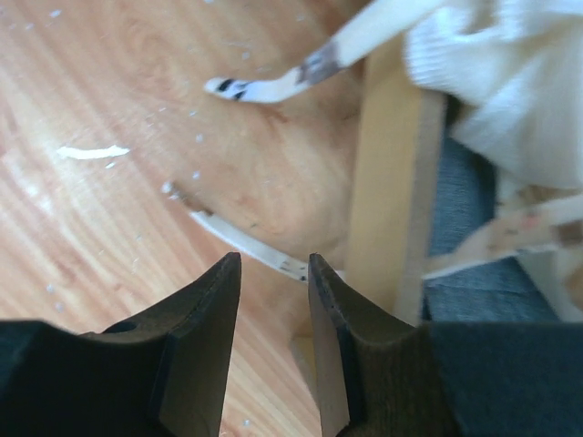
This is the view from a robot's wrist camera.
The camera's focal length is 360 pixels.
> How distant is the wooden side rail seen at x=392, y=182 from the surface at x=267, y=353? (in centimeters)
Roughly 13.8 cm.
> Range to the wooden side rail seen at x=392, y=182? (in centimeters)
Roughly 13.3 cm.
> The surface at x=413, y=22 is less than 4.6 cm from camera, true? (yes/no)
No.
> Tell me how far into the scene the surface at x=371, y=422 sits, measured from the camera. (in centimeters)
Roughly 5.5 cm.
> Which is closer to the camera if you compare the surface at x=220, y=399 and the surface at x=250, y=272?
The surface at x=220, y=399.
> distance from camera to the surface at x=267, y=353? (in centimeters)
Roughly 21.7 cm.
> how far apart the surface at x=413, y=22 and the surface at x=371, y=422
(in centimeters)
Roughly 10.8 cm.
